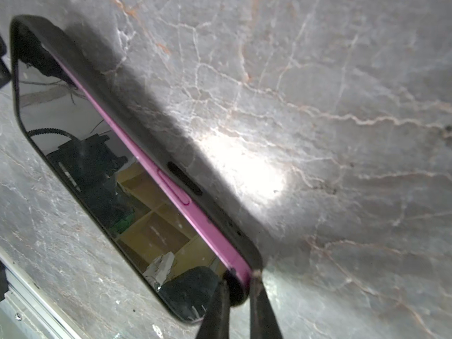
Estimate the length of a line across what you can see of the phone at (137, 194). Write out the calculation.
True size ≈ 14.9 cm
Opposite edges: (11, 53), (236, 304)
Size in pixels = √((236 − 11)² + (304 − 53)²) = 337 px
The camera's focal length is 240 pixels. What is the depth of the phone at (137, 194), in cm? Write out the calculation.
Distance from the camera = focal length × true size / size in pixels = 240 × 14.9 / 337 = 10.6 cm
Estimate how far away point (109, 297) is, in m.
0.183
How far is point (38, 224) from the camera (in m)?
0.197
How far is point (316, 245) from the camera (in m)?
0.090
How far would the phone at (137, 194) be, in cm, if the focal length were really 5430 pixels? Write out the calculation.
Distance from the camera = focal length × true size / size in pixels = 5430 × 14.9 / 337 = 240.1 cm
